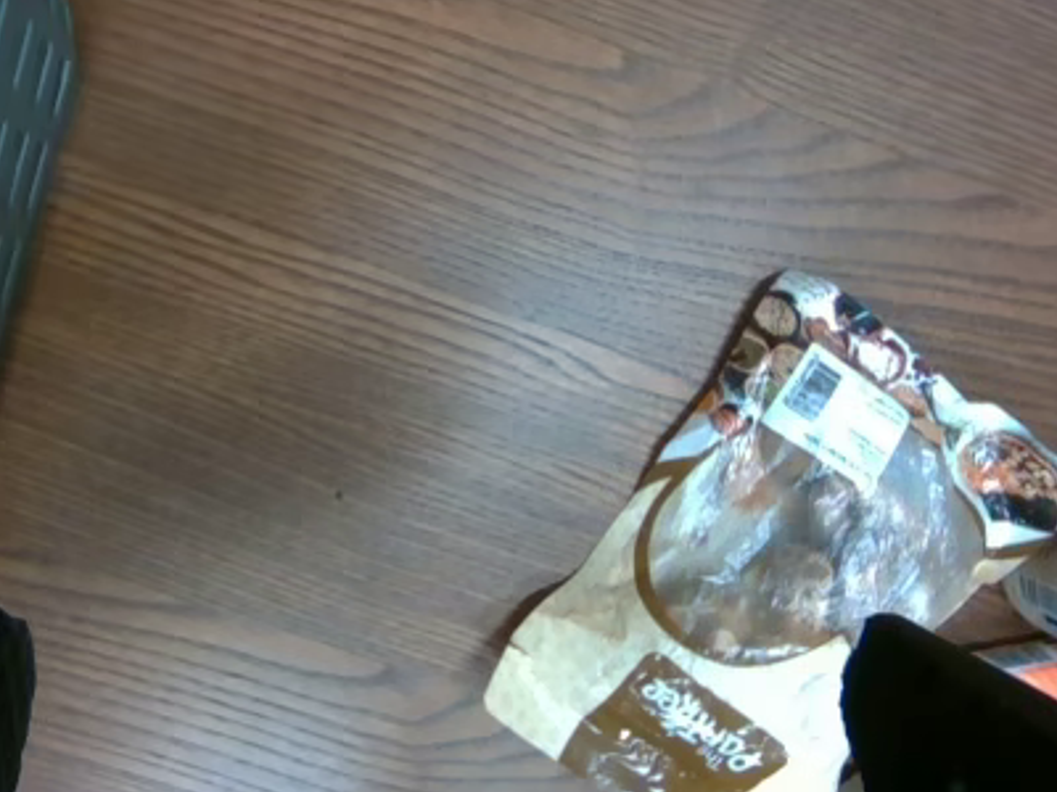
the white label at x=836, y=415 - width ... 50 mm
